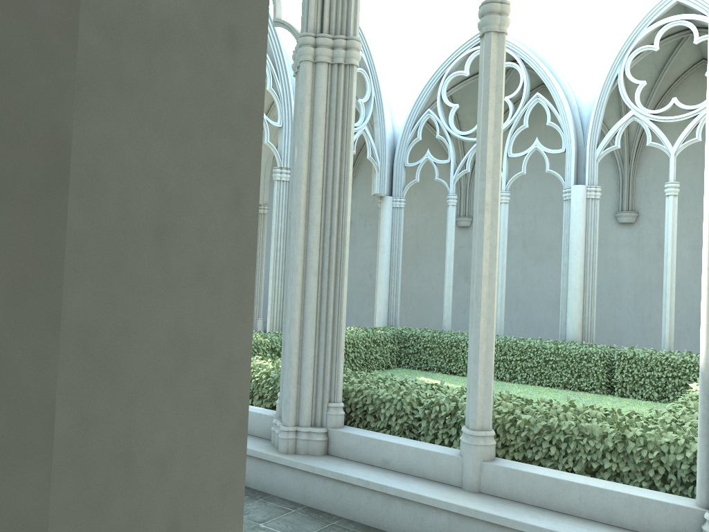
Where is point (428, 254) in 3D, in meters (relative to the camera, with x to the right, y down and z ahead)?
(2.32, -0.36, 19.33)

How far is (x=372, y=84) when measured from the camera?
1428 cm

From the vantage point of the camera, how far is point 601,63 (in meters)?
13.3

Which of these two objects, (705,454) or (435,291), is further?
(435,291)

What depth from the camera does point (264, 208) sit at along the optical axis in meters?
17.8

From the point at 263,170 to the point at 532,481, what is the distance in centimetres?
1458

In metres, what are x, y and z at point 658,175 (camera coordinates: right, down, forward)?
(7.72, -2.29, 15.57)

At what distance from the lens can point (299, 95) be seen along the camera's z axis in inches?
216

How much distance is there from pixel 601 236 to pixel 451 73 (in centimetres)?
595

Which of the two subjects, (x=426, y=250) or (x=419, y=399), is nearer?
(x=419, y=399)

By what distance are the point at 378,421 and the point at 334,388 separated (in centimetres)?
56

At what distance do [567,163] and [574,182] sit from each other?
449 mm

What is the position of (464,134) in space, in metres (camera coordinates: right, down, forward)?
(2.53, -3.04, 14.17)

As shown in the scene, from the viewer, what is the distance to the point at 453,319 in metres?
18.7

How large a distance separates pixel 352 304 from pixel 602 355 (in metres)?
10.8

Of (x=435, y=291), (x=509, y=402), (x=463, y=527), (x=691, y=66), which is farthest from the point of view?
(x=435, y=291)

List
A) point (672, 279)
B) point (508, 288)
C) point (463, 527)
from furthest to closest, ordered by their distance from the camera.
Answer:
point (508, 288)
point (672, 279)
point (463, 527)

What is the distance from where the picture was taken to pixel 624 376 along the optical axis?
10862mm

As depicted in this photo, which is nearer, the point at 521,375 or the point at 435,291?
the point at 521,375

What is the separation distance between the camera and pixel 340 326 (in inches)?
214

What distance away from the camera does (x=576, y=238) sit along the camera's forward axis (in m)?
12.3

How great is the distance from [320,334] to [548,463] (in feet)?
7.00

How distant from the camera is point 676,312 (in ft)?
49.8
